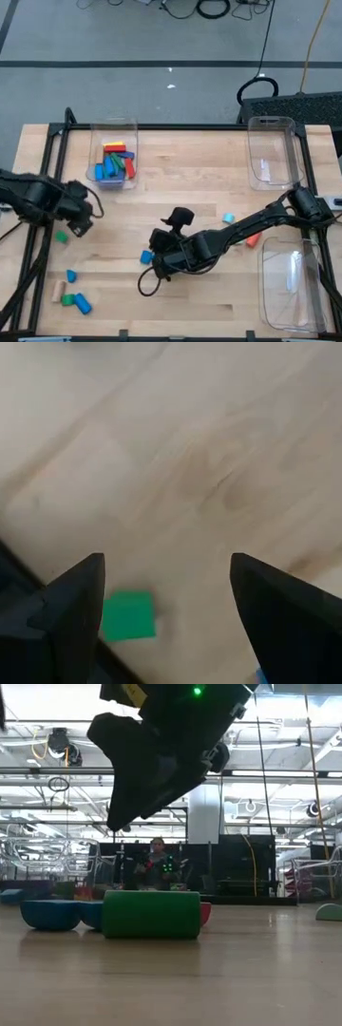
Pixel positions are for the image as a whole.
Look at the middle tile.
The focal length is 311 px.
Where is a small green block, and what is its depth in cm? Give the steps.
Position in the image: (128, 616)
Edges: (126, 591), (129, 639)
Apparent size = √((129 − 126)² + (639 − 591)²) = 48 px
Physical size ≈ 3.5 cm
Distance from the camera = focal length × physical size ÷ apparent size = 311 × 3.5 ÷ 48 = 22.7 cm
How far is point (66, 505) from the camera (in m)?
0.23
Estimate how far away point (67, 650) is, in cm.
6.9
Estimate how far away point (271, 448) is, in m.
0.21
